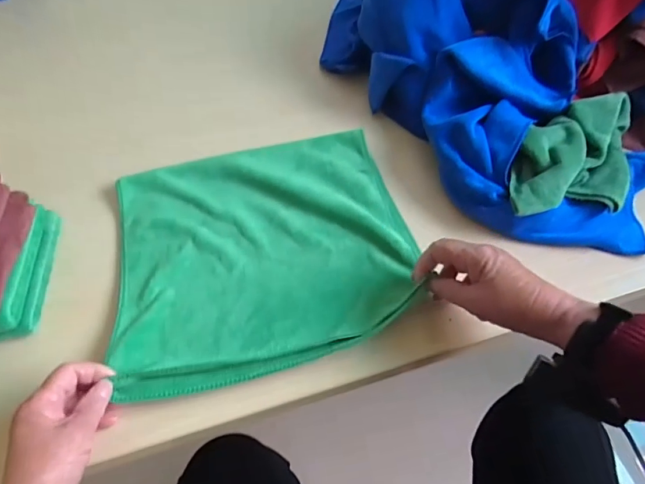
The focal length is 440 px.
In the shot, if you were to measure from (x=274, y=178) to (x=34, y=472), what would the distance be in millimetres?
373

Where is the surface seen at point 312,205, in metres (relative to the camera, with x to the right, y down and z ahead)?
(-0.012, -0.044, 0.528)

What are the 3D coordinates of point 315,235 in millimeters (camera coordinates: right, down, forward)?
(-8, -7, 503)

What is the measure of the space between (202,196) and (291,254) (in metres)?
0.15

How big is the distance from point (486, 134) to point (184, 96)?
55.3 centimetres

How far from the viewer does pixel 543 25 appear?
55.5cm

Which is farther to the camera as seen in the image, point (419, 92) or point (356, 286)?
point (419, 92)

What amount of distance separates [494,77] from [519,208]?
206 millimetres

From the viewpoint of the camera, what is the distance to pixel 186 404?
0.42 metres

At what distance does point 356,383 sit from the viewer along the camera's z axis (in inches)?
17.32

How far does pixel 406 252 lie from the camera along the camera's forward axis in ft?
1.54

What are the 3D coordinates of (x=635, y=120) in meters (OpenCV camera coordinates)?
(0.430, -0.167, 0.603)

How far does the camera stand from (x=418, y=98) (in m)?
0.60

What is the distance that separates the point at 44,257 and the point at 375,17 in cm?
53.4

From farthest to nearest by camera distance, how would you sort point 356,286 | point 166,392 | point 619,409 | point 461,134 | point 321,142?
point 321,142, point 461,134, point 356,286, point 166,392, point 619,409

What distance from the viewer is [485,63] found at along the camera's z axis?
0.57 meters

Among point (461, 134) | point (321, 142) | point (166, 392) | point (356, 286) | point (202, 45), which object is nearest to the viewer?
point (166, 392)

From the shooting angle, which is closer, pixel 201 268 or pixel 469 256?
pixel 469 256

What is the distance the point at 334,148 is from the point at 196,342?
30.6 centimetres

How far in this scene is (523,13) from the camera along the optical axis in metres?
0.59

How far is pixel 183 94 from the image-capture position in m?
0.81

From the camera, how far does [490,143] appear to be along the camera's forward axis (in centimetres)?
51.4

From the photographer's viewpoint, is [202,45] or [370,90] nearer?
[370,90]
